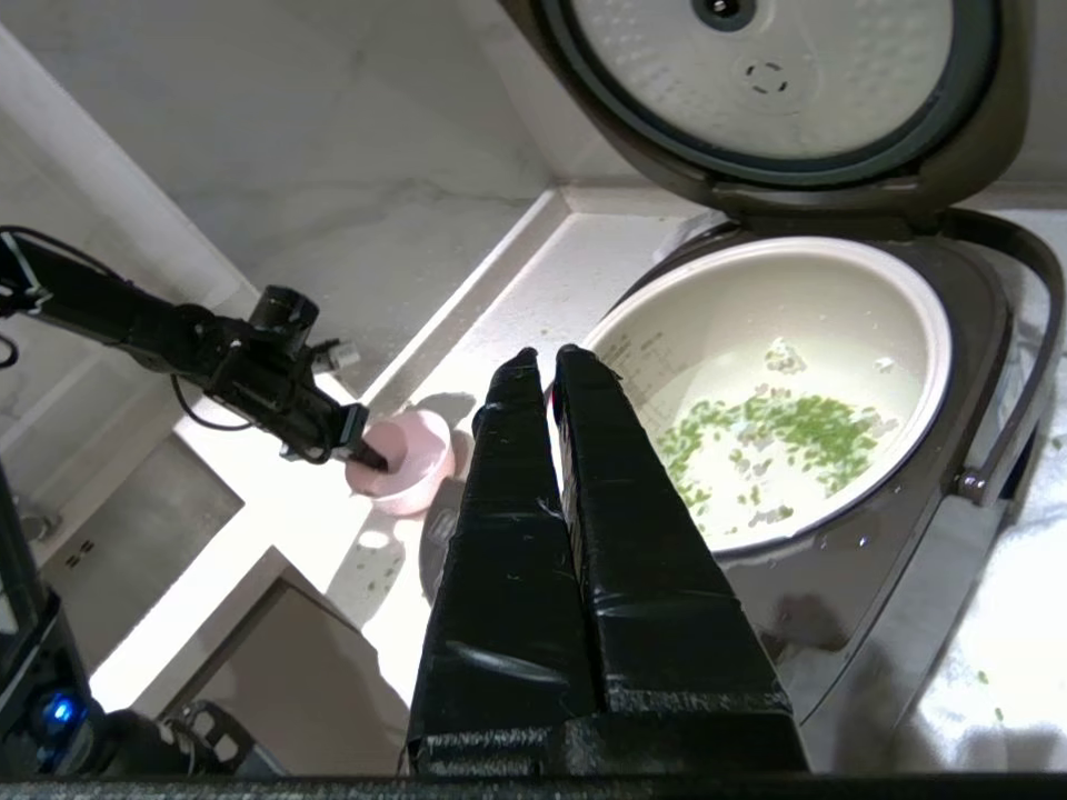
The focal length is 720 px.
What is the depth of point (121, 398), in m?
1.254
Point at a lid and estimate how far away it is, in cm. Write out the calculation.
Position in the image: (813, 107)
Opposite edges: (582, 108), (1026, 108)
Size in the image = 1026 − 582 = 444 px
True size ≈ 25.6 cm
Distance = focal length × true size ÷ size in the image = 720 × 25.6 ÷ 444 = 41.5 cm
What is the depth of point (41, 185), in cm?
107.1
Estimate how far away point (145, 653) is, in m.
0.892
